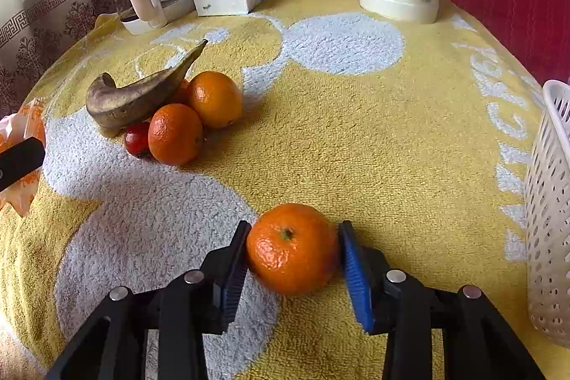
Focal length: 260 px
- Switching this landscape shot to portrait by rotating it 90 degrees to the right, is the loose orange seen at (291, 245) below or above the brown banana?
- Below
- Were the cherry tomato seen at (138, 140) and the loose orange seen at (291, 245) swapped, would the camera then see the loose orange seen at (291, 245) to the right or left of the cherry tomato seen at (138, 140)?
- Left
